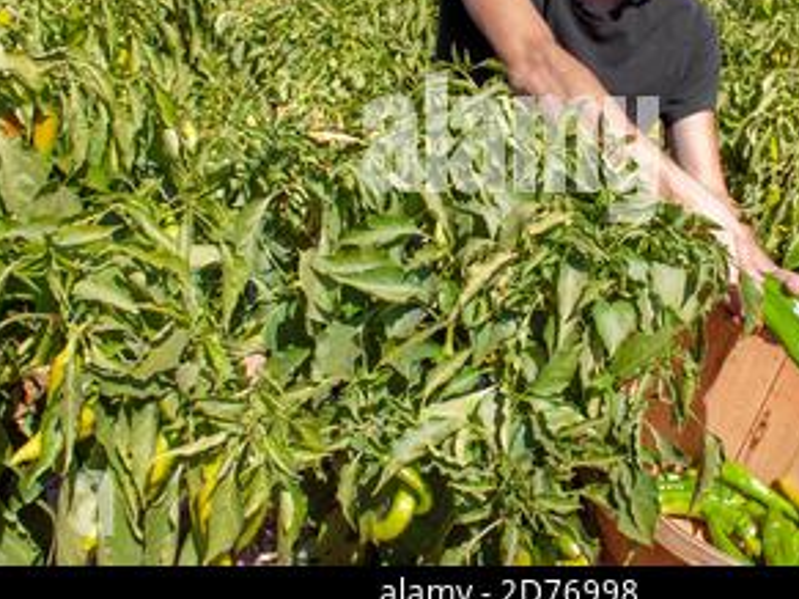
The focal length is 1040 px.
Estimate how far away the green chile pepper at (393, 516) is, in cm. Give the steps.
Edge pixels: (414, 494), (375, 542)
Physical size ≈ 8.8 cm
Apparent size = √((414 - 375)² + (542 - 494)²) = 62 px
Depth = focal length × physical size / apparent size = 1040 × 8.8 / 62 = 147.6 cm
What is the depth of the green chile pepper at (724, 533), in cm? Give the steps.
Edge pixels: (708, 510), (740, 561)
Physical size ≈ 11.9 cm
Apparent size = √((740 - 708)² + (561 - 510)²) = 60 px
Depth = focal length × physical size / apparent size = 1040 × 11.9 / 60 = 206.3 cm
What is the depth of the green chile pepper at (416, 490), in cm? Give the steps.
Edge pixels: (406, 467), (428, 512)
Physical size ≈ 7.1 cm
Apparent size = √((428 - 406)² + (512 - 467)²) = 50 px
Depth = focal length × physical size / apparent size = 1040 × 7.1 / 50 = 147.7 cm
